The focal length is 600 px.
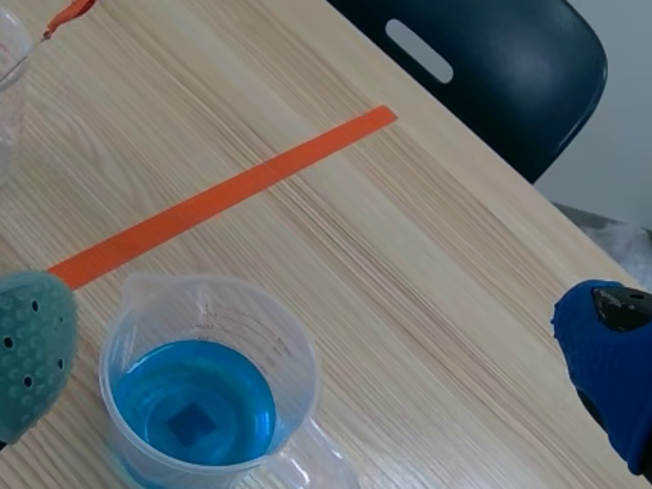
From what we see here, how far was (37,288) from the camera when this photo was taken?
0.100 metres

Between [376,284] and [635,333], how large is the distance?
13.52 inches

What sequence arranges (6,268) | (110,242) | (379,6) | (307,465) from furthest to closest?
(379,6)
(110,242)
(6,268)
(307,465)

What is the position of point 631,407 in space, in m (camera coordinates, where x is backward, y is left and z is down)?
(-0.087, -0.047, 0.025)

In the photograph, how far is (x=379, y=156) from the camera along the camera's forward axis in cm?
51.2

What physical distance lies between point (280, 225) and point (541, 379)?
223 mm

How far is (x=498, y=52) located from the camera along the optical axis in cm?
66.0

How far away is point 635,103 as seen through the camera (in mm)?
1368

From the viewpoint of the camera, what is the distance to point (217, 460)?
1.010 ft

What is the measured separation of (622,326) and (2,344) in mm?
95

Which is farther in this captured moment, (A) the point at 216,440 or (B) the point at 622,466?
(B) the point at 622,466

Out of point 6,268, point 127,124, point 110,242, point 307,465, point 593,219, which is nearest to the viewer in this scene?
point 307,465

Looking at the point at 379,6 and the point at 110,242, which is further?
the point at 379,6

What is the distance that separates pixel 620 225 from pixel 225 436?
1.688 meters

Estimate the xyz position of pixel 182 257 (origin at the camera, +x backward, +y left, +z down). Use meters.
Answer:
(-0.390, 0.091, 0.009)

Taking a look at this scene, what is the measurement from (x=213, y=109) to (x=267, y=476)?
0.933 feet

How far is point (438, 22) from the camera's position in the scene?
27.31 inches

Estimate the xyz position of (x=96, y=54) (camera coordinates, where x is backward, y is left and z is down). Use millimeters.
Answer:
(-472, 172, -143)

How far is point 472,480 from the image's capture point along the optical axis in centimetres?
36.1

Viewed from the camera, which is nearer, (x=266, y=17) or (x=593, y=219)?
(x=266, y=17)

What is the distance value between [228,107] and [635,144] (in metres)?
1.307

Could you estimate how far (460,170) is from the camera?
53.8cm

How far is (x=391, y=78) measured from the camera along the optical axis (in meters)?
0.584
